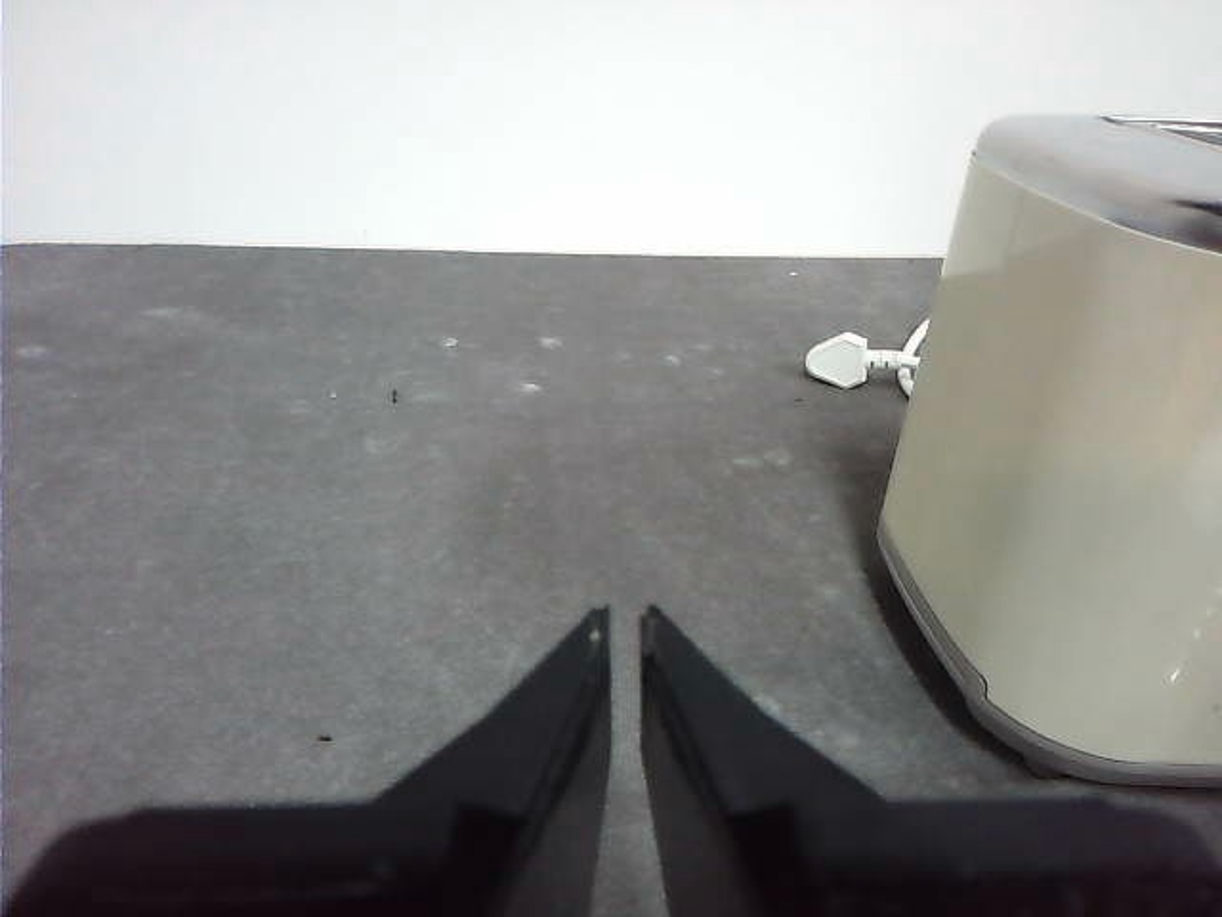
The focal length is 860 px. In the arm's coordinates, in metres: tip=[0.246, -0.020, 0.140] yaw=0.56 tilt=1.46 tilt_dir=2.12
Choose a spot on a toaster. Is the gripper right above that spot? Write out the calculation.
Toaster: at (1070, 440)
Spot straight below the gripper: below the picture
Offset right in the picture: about 0.120 m
Offset up in the picture: about 0.115 m
Picture right, in the arm's axes = (cos(yaw), sin(yaw)) = (cos(0.56), sin(0.56)) = (0.847, 0.531)
Picture up, in the arm's axes = (-sin(yaw), cos(yaw)) = (-0.531, 0.847)
Move = offset right * picture right + offset up * picture up = 0.120 * (0.847, 0.531) + 0.115 * (-0.531, 0.847) = (0.041, 0.161) m
Target = tip + move = (0.246, -0.020) + (0.041, 0.161) = (0.287, 0.141) m
Length of the move = sqrt(0.041^2 + 0.161^2) = 0.166 m
Lined up (within 0.02 m)? 0.166 >= 0.02, so no
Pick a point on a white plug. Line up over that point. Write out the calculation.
White plug: at (841, 356)
Spot straight below the gripper: below the picture
Offset right in the picture: about 0.138 m
Offset up in the picture: about 0.408 m
Picture right, in the arm's axes = (cos(yaw), sin(yaw)) = (cos(0.56), sin(0.56)) = (0.847, 0.531)
Picture up, in the arm's axes = (-sin(yaw), cos(yaw)) = (-0.531, 0.847)
Move = offset right * picture right + offset up * picture up = 0.138 * (0.847, 0.531) + 0.408 * (-0.531, 0.847) = (-0.100, 0.419) m
Target = tip + move = (0.246, -0.020) + (-0.100, 0.419) = (0.146, 0.399) m
Length of the move = sqrt((-0.100)^2 + 0.419^2) = 0.431 m
Lined up before moving (within 0.02 m)? 0.431 >= 0.02, so no
